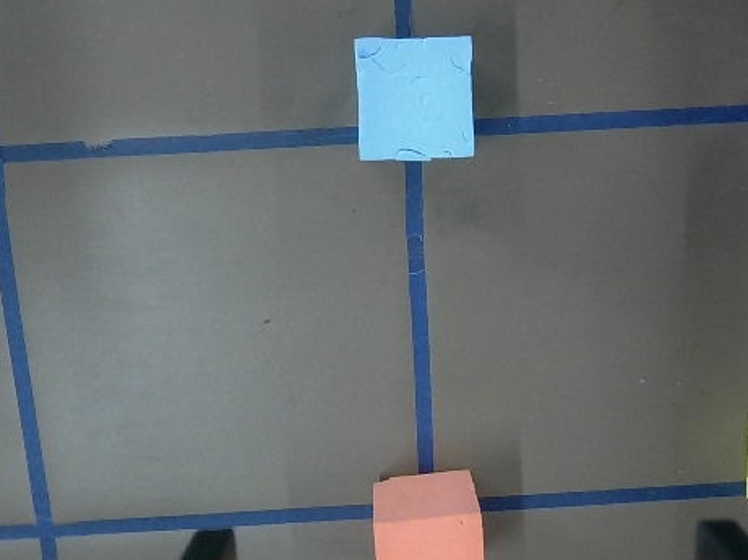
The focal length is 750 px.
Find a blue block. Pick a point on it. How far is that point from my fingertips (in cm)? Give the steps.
Where the fingertips would meet: pixel (461, 541), depth: about 16.0 cm
Blue block: pixel (414, 81), depth: about 38.0 cm
Ahead = object depth - fingertip depth = 38.0 - 16.0 = 22.0 cm
Right of the fingertips: about -0.7 cm
Down from the fingertips: about -15.2 cm
Straight-line distance = sqrt(ahead^2 + right^2 + down^2) = sqrt(22.0^2 + (-0.7)^2 + (-15.2)^2) = 26.7 cm
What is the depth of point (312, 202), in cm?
44.9
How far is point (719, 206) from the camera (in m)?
0.46
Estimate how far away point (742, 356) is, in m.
0.47
